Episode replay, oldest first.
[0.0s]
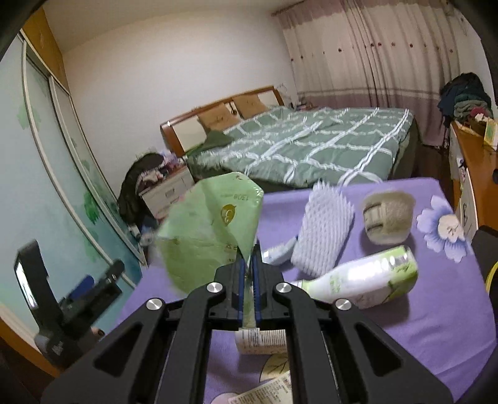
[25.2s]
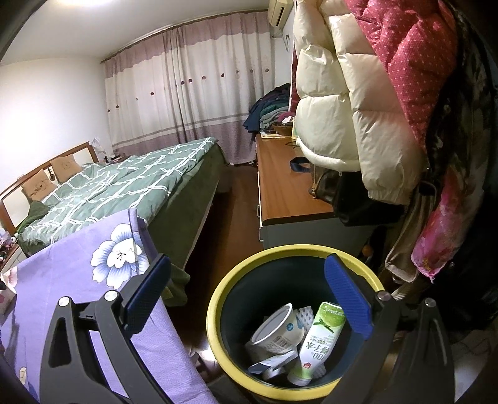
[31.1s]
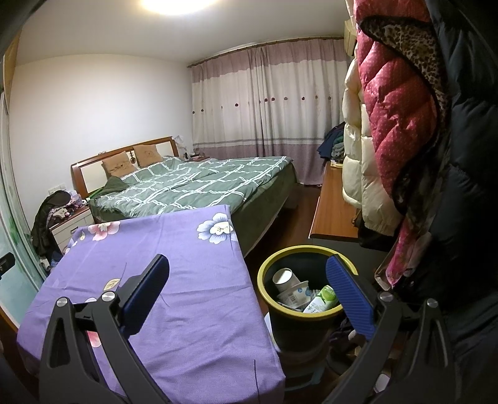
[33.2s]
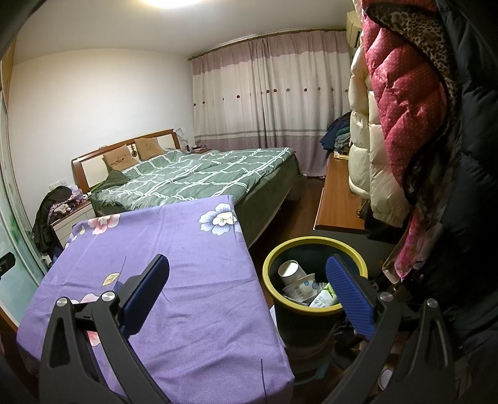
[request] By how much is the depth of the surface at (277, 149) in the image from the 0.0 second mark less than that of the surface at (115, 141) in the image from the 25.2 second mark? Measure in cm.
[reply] 151.8
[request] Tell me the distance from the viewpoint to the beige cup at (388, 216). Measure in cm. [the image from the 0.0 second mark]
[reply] 19.3
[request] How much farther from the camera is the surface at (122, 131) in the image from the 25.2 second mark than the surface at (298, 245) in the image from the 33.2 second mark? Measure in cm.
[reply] 218.6
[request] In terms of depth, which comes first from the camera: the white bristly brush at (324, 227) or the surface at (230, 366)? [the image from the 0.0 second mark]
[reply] surface at (230, 366)
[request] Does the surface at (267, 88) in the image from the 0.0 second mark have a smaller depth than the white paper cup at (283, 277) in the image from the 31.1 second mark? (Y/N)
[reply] N
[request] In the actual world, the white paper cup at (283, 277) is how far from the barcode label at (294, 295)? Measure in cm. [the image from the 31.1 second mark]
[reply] 5.6
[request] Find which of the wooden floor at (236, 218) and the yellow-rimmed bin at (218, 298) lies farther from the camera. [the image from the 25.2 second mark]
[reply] wooden floor
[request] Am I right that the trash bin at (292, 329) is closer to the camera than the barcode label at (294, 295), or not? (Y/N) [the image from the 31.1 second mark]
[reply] Y
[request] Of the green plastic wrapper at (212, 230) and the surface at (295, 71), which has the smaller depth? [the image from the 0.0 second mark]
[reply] green plastic wrapper at (212, 230)
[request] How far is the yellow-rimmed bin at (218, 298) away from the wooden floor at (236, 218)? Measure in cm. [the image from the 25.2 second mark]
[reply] 150.0
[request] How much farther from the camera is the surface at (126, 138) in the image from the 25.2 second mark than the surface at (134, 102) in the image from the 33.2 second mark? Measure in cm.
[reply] 42.6
